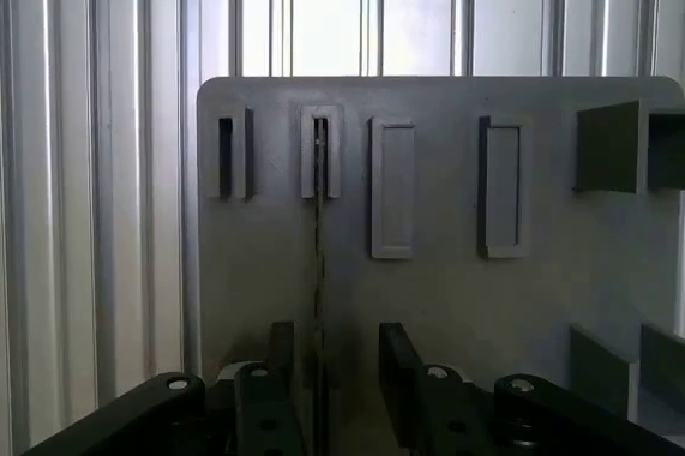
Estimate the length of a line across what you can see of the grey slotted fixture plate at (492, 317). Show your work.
Actual size ≈ 20.7 cm
Edges: (200, 268), (676, 268)
Apparent size = 676 - 200 = 476 px
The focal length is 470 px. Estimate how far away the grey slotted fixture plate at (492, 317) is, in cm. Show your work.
Depth = focal length × actual size / apparent size = 470 × 20.7 / 476 = 20.4 cm
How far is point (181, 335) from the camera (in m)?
0.212
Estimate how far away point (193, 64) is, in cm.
20.9
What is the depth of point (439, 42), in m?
0.205
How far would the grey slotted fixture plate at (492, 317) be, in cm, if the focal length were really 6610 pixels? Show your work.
Depth = focal length × actual size / apparent size = 6610 × 20.7 / 476 = 287.5 cm
